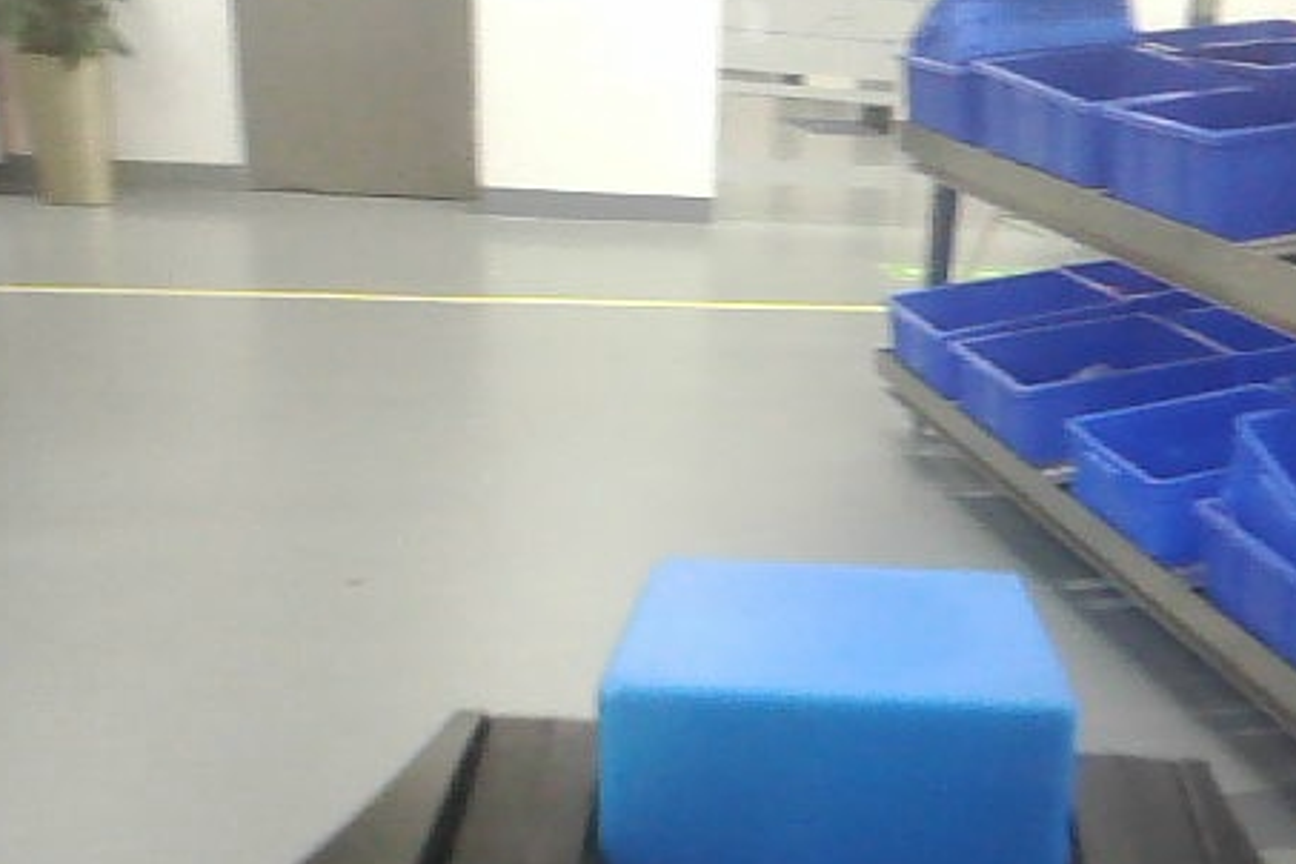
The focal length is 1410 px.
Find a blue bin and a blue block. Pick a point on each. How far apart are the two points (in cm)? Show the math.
Blue bin: at (1148, 462), depth ≈ 243.5 cm
Blue block: at (836, 748), depth ≈ 9.7 cm
Offset across the image ≈ 61.6 cm
Depth offset = 243.5 - 9.7 = 233.8 cm
Distance = sqrt(offset across the image^2 + depth offset^2) = sqrt(61.6^2 + 233.8^2) = 241.8 cm
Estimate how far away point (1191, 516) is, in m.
2.207
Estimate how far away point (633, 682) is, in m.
0.097
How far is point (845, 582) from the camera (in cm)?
11.2
